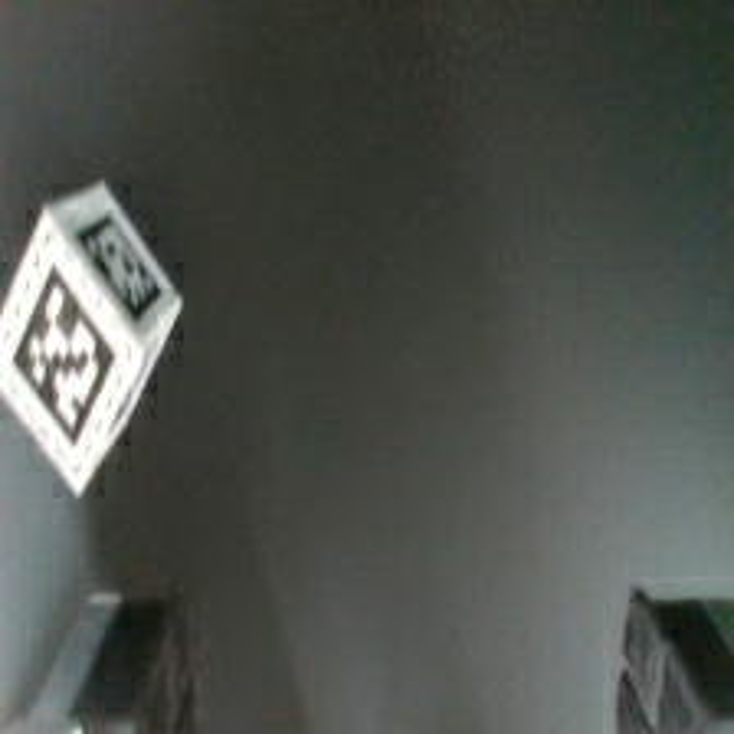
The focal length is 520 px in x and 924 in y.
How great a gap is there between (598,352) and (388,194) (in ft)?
0.24

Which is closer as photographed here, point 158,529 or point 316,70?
point 316,70

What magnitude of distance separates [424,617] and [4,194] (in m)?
0.16

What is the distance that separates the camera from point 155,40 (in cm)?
15.1

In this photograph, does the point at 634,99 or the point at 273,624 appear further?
the point at 273,624

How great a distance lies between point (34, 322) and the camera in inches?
5.28

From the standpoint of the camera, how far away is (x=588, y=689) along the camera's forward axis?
191 mm

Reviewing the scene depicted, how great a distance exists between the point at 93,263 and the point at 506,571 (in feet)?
0.46

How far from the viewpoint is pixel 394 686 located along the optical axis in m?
0.19

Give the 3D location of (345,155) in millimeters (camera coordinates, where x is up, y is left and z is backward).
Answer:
(35, 8, -158)

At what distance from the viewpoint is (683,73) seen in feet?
0.51

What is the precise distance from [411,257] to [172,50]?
0.258ft

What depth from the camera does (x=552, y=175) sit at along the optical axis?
6.28 inches

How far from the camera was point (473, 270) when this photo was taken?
16.4cm

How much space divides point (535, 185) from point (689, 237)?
50 mm

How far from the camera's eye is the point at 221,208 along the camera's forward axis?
0.523 ft

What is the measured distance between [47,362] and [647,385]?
7.05 inches

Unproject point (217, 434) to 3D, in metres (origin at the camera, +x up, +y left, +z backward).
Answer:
(-0.014, 0.051, -0.172)

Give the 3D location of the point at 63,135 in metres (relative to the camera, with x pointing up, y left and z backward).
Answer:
(0.038, 0.092, -0.155)

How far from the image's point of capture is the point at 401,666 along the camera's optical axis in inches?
7.39
